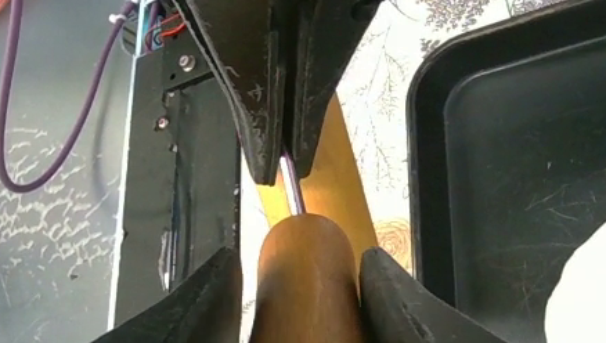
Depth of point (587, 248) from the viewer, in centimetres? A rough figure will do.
29 cm.

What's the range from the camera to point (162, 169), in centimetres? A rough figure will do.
49 cm.

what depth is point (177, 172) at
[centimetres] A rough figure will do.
48 cm.

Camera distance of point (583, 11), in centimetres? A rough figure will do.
31 cm.

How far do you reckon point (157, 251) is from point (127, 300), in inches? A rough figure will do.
2 in.

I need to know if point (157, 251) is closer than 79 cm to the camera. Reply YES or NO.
YES.

